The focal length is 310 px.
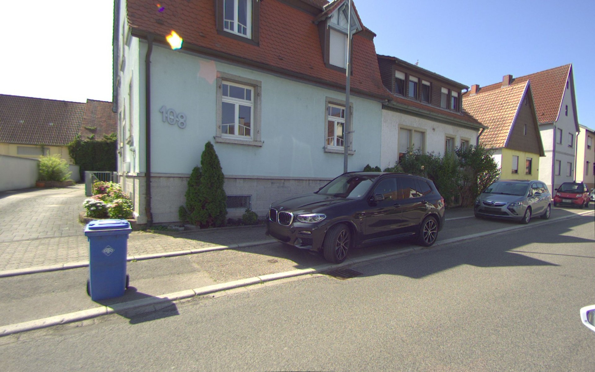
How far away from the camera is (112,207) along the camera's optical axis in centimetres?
766

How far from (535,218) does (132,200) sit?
14.4m

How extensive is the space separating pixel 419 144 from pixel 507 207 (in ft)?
16.0

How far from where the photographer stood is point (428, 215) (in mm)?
7301

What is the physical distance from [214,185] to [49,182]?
21.4 metres

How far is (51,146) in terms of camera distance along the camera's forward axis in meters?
34.3

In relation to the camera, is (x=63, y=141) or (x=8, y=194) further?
(x=63, y=141)

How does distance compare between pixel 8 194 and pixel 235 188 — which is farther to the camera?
pixel 8 194

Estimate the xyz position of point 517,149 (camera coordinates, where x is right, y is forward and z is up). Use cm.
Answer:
(1596, 2239, 274)

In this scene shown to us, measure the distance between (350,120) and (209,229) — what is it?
23.0ft

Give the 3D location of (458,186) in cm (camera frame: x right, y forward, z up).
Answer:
(832, 1600, 8)

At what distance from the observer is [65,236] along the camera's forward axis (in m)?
6.50

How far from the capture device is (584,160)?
36105 mm

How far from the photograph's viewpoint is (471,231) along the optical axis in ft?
29.6

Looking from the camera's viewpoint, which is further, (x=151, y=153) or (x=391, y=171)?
(x=391, y=171)

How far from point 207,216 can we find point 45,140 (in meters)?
37.3

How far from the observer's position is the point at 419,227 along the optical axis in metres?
7.16

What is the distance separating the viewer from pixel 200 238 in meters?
6.78

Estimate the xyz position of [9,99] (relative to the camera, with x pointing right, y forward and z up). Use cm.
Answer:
(-3375, 3547, 990)

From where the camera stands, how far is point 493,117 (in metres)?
21.7

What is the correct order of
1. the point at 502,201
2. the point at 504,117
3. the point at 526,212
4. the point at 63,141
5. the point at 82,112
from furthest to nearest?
the point at 82,112 > the point at 63,141 > the point at 504,117 > the point at 526,212 > the point at 502,201

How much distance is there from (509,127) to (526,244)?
17.6 meters

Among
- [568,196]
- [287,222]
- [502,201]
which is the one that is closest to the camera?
[287,222]
